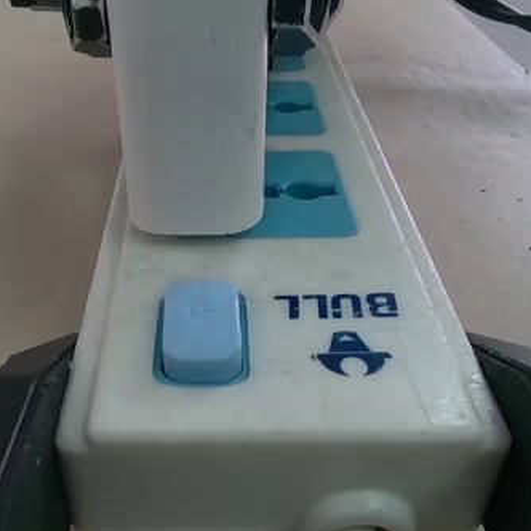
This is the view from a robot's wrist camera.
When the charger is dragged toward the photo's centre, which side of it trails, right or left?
left
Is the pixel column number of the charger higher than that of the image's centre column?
no
